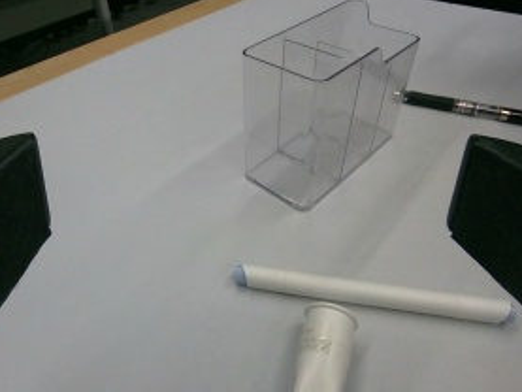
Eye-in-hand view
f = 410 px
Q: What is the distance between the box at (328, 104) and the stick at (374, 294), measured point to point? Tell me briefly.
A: Around 110 millimetres.
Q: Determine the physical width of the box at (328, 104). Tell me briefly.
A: It's about 148 millimetres across.
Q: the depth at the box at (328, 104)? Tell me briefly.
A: Roughly 236 millimetres.
